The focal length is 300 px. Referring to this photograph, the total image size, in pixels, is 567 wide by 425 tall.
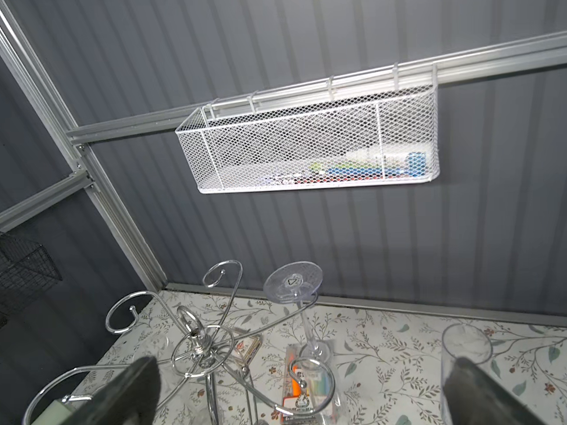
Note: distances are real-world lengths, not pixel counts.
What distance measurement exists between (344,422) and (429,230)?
35.0cm

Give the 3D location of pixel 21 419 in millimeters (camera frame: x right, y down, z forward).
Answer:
(-560, 418, 683)

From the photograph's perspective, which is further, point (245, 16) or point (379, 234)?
point (379, 234)

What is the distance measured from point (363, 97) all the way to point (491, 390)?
42.0 cm

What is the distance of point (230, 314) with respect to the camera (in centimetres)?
77.0

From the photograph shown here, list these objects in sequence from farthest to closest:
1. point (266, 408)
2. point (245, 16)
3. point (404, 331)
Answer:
point (404, 331)
point (266, 408)
point (245, 16)

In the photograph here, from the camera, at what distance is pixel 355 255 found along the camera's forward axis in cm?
64.8

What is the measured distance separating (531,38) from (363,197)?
32.2cm

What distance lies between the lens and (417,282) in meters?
0.626

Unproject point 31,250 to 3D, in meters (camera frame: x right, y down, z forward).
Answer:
(-0.556, 0.078, 0.698)

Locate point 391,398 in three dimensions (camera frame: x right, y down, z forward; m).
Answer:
(0.187, 0.299, 0.499)

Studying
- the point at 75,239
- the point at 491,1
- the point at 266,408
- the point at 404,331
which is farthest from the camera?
the point at 75,239

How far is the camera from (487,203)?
478mm

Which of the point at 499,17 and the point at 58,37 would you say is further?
the point at 58,37

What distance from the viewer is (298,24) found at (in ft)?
1.452

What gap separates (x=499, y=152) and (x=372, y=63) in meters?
0.234

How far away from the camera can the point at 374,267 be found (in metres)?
0.648

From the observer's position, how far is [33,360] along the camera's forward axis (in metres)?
0.704

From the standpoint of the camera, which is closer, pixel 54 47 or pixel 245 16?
pixel 245 16

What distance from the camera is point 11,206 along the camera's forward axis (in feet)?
2.204

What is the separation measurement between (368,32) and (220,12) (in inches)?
9.47

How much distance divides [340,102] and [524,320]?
0.517 meters

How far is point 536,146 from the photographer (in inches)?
16.01
